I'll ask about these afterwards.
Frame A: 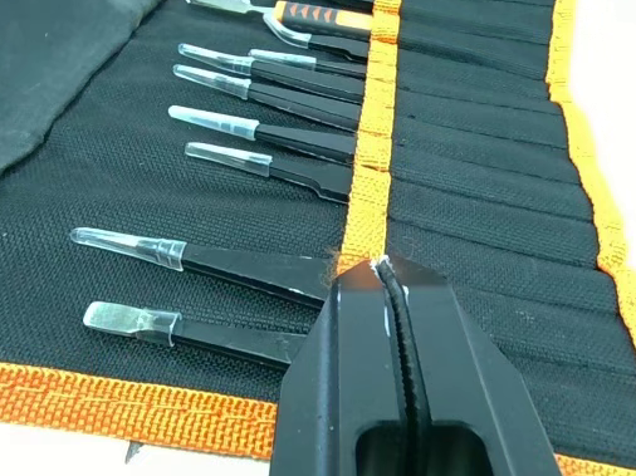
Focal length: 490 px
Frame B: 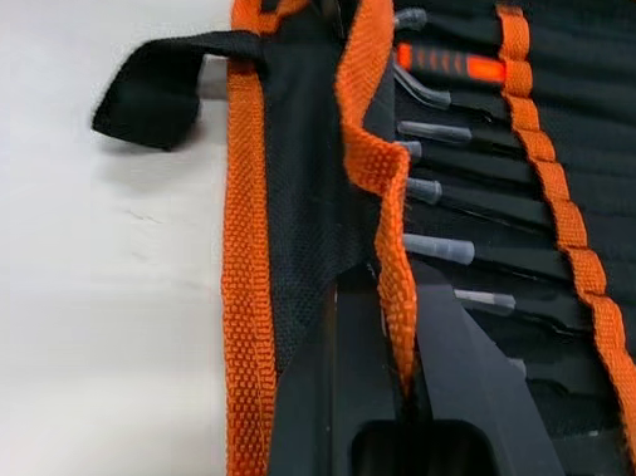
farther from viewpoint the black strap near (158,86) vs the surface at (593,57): the surface at (593,57)
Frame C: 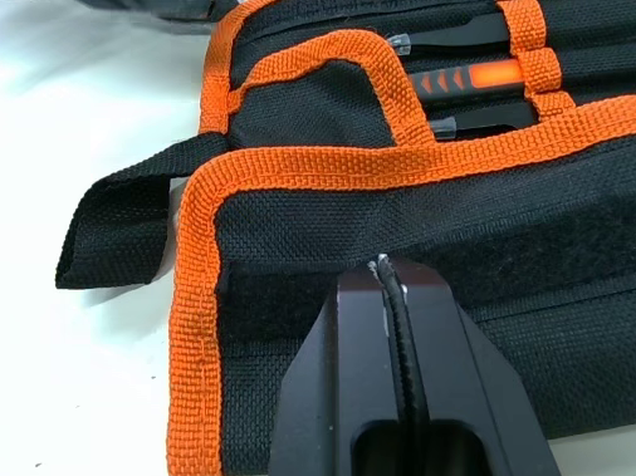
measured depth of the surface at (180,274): 10.7cm
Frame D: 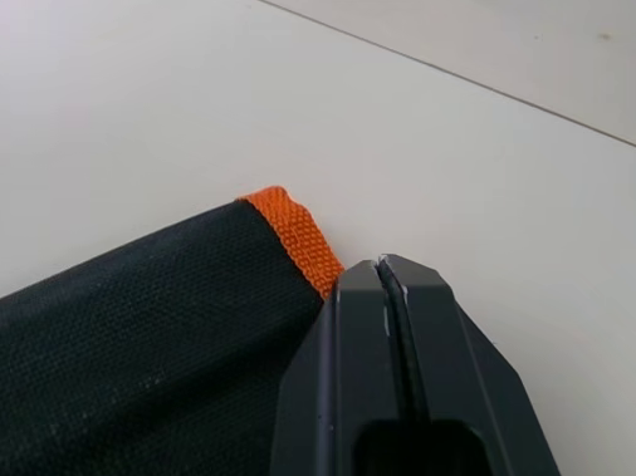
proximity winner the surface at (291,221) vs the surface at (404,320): the surface at (404,320)
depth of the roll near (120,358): 8.9cm
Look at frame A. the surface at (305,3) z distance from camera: 18.9cm
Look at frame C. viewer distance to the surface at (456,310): 7.3cm
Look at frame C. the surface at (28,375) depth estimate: 11.4cm
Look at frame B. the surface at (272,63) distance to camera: 14.0cm
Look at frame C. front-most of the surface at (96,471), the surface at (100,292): the surface at (96,471)
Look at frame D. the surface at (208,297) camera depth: 9.8cm
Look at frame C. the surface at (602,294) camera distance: 9.3cm
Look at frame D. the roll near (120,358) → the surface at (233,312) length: 2.1cm
